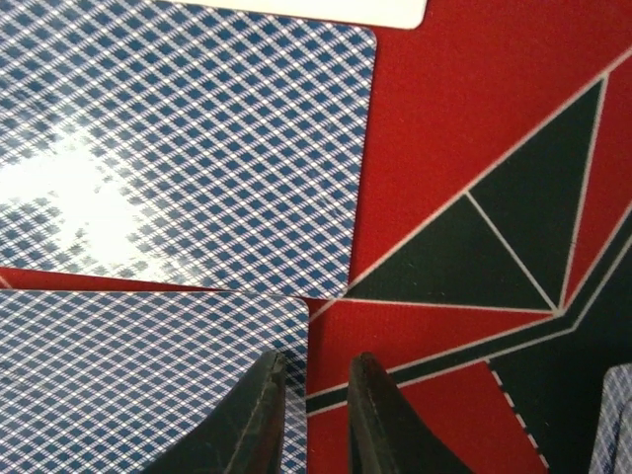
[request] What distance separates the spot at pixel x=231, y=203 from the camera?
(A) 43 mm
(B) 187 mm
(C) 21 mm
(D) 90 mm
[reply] D
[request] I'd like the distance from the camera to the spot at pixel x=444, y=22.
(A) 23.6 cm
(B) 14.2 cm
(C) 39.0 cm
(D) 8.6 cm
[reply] D
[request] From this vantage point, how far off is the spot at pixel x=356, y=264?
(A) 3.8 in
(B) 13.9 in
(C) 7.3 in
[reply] A
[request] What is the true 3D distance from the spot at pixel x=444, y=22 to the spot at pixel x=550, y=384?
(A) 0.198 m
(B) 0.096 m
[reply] B
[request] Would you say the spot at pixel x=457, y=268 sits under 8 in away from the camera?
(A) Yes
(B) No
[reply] A
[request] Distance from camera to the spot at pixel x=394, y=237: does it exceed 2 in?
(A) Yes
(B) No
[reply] A
